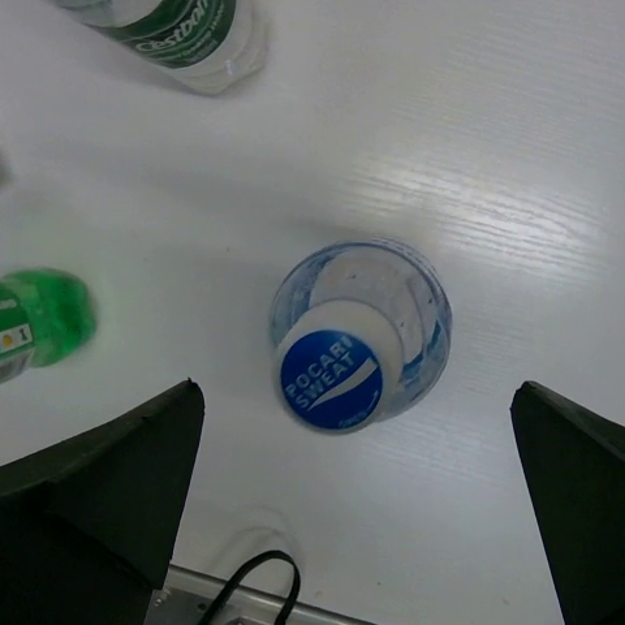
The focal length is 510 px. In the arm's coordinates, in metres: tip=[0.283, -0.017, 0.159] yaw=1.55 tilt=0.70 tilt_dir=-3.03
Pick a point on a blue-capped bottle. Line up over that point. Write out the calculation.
Blue-capped bottle: at (361, 315)
Where the gripper would land: (356, 393)
Gap right in the picture ≈ 0.003 m
Gap up in the picture ≈ 0.027 m
Picture right, in the arm's axes = (cos(yaw), sin(yaw)) = (cos(1.55), sin(1.55)) = (0.021, 1.000)
Picture up, in the arm's axes = (-sin(yaw), cos(yaw)) = (-1.000, 0.021)
Move = gap right · picture right + gap up · picture up = 0.003 · (0.021, 1.000) + 0.027 · (-1.000, 0.021) = (-0.027, 0.004) m
New position = tip + move = (0.283, -0.017) + (-0.027, 0.004) = (0.256, -0.013) m
Distance to move = √((-0.027)² + 0.004²) = 0.027 m
Lined up before moving (within 0.02 m)? 0.027 ≥ 0.02, so no
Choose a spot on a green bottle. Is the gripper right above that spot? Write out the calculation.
Green bottle: at (25, 319)
Where the gripper would land: (356, 393)
Gap right in the picture ≈ -0.195 m
Gap up in the picture ≈ 0.002 m
Picture right, in the arm's axes = (cos(yaw), sin(yaw)) = (cos(1.55), sin(1.55)) = (0.021, 1.000)
Picture up, in the arm's axes = (-sin(yaw), cos(yaw)) = (-1.000, 0.021)
Move = gap right · picture right + gap up · picture up = -0.195 · (0.021, 1.000) + 0.002 · (-1.000, 0.021) = (-0.006, -0.195) m
New position = tip + move = (0.283, -0.017) + (-0.006, -0.195) = (0.277, -0.212) m
Distance to move = √((-0.006)² + (-0.195)²) = 0.195 m
Lined up (within 0.02 m)? 0.195 ≥ 0.02, so no
